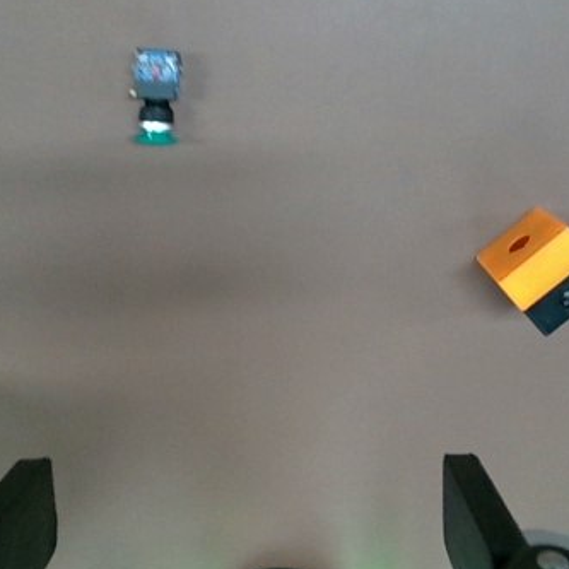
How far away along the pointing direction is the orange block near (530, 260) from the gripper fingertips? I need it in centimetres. 36.6 centimetres
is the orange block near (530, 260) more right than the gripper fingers yes
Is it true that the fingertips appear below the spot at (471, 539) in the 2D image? no
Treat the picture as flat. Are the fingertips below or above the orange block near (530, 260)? below
